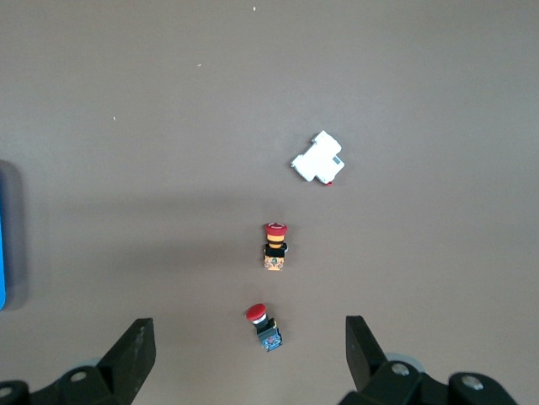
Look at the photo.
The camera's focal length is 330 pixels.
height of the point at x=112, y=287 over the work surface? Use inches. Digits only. 0.0
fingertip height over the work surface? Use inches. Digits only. 16.2
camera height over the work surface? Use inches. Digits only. 22.3
